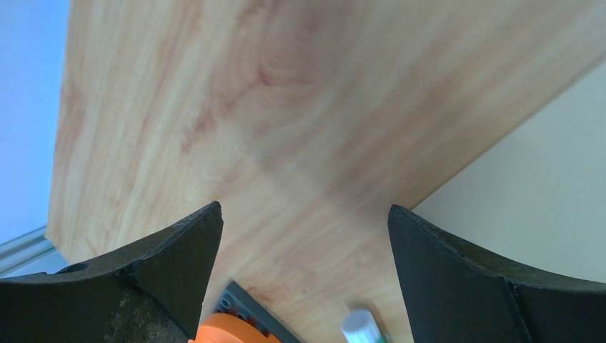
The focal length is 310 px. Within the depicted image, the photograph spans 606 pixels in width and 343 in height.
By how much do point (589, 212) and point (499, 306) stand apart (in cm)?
8.0

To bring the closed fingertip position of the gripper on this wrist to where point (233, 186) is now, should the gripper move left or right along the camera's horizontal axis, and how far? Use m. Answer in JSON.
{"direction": "left", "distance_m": 0.048}

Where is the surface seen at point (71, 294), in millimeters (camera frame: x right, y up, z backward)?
(-42, -21, -54)

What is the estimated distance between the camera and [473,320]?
2.91 inches

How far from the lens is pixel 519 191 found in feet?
0.40

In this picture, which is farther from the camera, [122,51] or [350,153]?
[122,51]

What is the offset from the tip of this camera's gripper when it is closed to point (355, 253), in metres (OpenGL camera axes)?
(0.028, -0.027, -0.023)

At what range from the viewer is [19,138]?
0.28 m

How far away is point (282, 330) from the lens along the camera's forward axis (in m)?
0.23

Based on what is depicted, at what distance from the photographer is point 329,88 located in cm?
14.4

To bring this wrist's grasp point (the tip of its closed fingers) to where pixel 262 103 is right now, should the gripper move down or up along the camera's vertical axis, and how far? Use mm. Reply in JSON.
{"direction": "up", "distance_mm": 55}

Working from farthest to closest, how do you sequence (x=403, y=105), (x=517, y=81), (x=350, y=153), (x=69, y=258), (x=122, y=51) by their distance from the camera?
1. (x=69, y=258)
2. (x=122, y=51)
3. (x=350, y=153)
4. (x=403, y=105)
5. (x=517, y=81)

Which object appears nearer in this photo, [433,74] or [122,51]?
[433,74]

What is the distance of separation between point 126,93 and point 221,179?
0.10m

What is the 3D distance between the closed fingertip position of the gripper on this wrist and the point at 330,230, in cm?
3.3

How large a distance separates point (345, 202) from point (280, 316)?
12.0cm

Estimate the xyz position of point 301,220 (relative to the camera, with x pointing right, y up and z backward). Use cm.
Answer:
(-0.4, -2.7, -18.3)

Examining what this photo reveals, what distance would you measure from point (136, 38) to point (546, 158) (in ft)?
0.75

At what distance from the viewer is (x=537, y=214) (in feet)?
0.39

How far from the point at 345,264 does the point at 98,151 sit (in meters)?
0.24

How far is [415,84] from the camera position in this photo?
0.412ft

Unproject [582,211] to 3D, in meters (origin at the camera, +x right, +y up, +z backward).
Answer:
(0.101, -0.013, -0.112)

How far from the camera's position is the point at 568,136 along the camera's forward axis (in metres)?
0.11

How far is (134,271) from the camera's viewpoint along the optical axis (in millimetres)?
73

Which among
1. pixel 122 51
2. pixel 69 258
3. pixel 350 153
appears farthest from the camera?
pixel 69 258

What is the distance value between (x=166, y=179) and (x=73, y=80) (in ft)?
0.38

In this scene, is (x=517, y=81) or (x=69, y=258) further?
(x=69, y=258)
